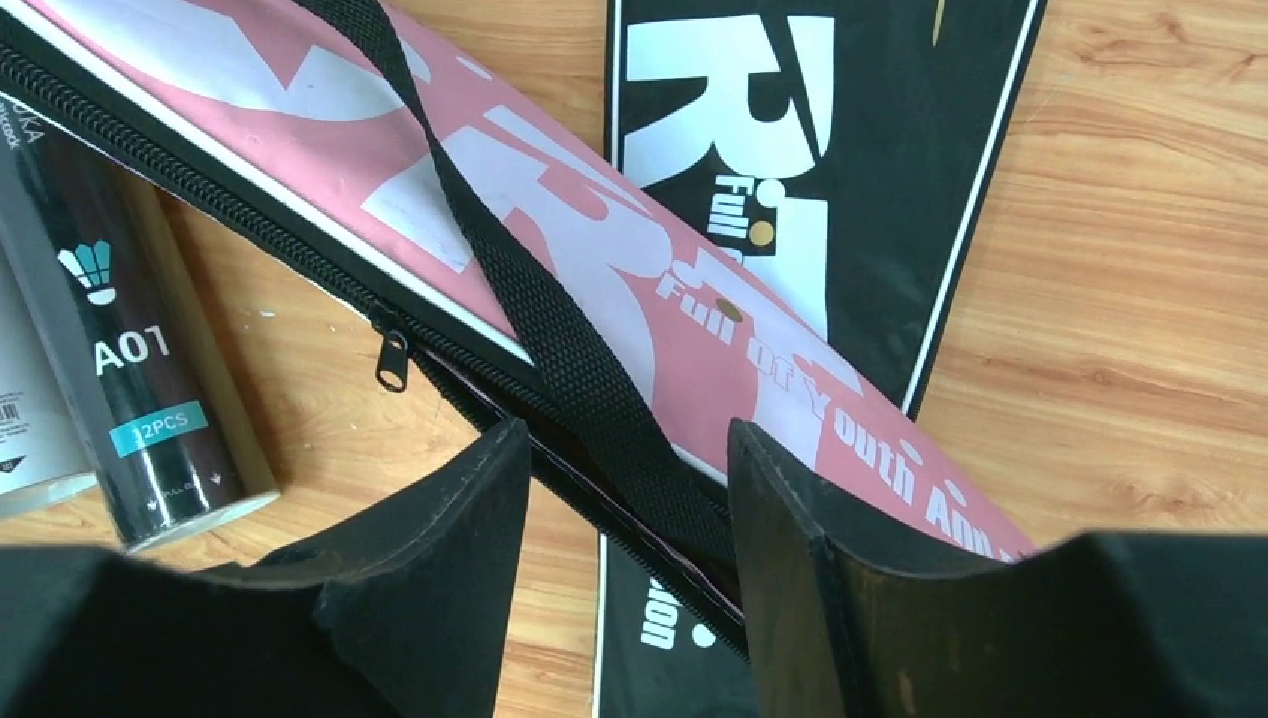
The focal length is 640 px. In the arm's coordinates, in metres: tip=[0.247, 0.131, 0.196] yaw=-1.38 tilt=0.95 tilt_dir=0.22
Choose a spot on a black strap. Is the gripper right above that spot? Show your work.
Black strap: at (595, 397)
Spot straight below the gripper: (604, 431)
Gap right in the picture ≈ -0.001 m
Gap up in the picture ≈ 0.008 m
Picture right, in the arm's axes = (cos(yaw), sin(yaw)) = (cos(-1.38), sin(-1.38)) = (0.190, -0.982)
Picture up, in the arm's axes = (-sin(yaw), cos(yaw)) = (0.982, 0.190)
Move = gap right × picture right + gap up × picture up = -0.001 × (0.190, -0.982) + 0.008 × (0.982, 0.190) = (0.008, 0.003) m
Goal = tip + move = (0.247, 0.131) + (0.008, 0.003) = (0.255, 0.134) m
Distance to move = √(0.008² + 0.003²) = 0.009 m
Lined up (within 0.02 m)? 0.009 < 0.02, so yes
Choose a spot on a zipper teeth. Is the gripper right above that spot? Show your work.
Zipper teeth: at (271, 232)
Spot straight below the gripper: (604, 431)
Gap right in the picture ≈ -0.076 m
Gap up in the picture ≈ 0.047 m
Picture right, in the arm's axes = (cos(yaw), sin(yaw)) = (cos(-1.38), sin(-1.38)) = (0.190, -0.982)
Picture up, in the arm's axes = (-sin(yaw), cos(yaw)) = (0.982, 0.190)
Move = gap right × picture right + gap up × picture up = -0.076 × (0.190, -0.982) + 0.047 × (0.982, 0.190) = (0.032, 0.084) m
Goal = tip + move = (0.247, 0.131) + (0.032, 0.084) = (0.279, 0.215) m
Distance to move = √(0.032² + 0.084²) = 0.090 m
Lined up (within 0.02 m)? 0.090 ≥ 0.02, so no
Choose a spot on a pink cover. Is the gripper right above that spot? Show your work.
Pink cover: at (244, 63)
Spot straight below the gripper: (604, 431)
Gap right in the picture ≈ -0.085 m
Gap up in the picture ≈ 0.089 m
Picture right, in the arm's axes = (cos(yaw), sin(yaw)) = (cos(-1.38), sin(-1.38)) = (0.190, -0.982)
Picture up, in the arm's axes = (-sin(yaw), cos(yaw)) = (0.982, 0.190)
Move = gap right × picture right + gap up × picture up = -0.085 × (0.190, -0.982) + 0.089 × (0.982, 0.190) = (0.071, 0.100) m
Goal = tip + move = (0.247, 0.131) + (0.071, 0.100) = (0.318, 0.231) m
Distance to move = √(0.071² + 0.100²) = 0.123 m
Lined up (within 0.02 m)? 0.123 ≥ 0.02, so no
